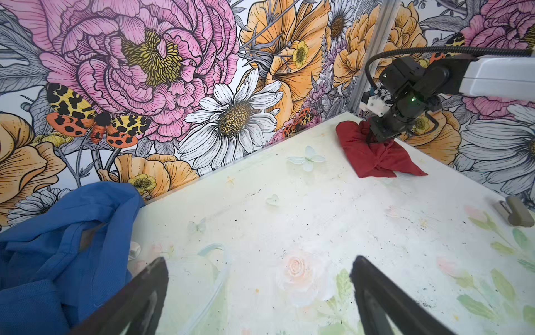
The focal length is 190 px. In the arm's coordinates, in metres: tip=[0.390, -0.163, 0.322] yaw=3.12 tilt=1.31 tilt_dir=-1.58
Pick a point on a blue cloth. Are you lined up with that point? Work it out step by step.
Blue cloth: at (60, 276)
Going straight down, the gripper lands: below the picture
Gap right in the picture: about -0.340 m
Gap up in the picture: about 0.083 m
Picture right, in the arm's axes = (cos(yaw), sin(yaw)) = (cos(3.12), sin(3.12)) = (-1.000, 0.022)
Picture up, in the arm's axes = (-sin(yaw), cos(yaw)) = (-0.022, -1.000)
Move = gap right * picture right + gap up * picture up = -0.340 * (-1.000, 0.022) + 0.083 * (-0.022, -1.000) = (0.338, -0.090) m
Goal = tip + move = (0.390, -0.163) + (0.338, -0.090) = (0.728, -0.253) m
Length of the move = sqrt(0.338^2 + (-0.090)^2) = 0.350 m
Lined up (within 0.02 m)? 0.350 >= 0.02, so no
